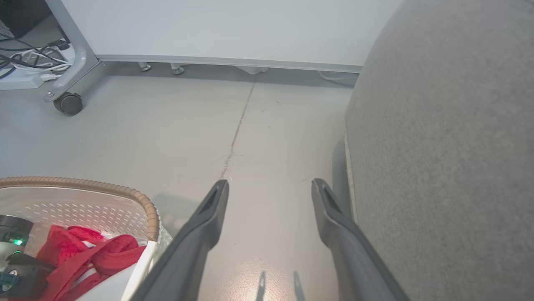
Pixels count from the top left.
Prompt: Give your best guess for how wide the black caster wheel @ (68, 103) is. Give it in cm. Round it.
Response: Close to 6 cm.

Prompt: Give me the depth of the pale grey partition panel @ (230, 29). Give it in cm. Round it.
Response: The pale grey partition panel @ (230, 29) sits about 50 cm away.

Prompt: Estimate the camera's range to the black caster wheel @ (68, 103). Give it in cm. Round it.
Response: Roughly 52 cm from the viewpoint.

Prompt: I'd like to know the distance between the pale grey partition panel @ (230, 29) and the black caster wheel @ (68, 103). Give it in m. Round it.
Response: Roughly 0.46 m in a straight line.

